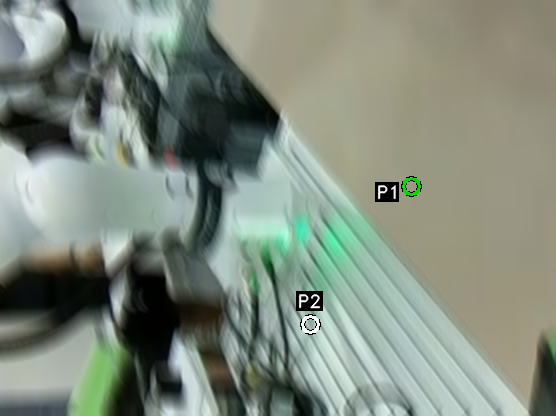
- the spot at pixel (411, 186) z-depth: 0.520 metres
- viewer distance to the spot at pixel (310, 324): 1.020 metres
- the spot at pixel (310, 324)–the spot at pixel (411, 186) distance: 0.535 metres
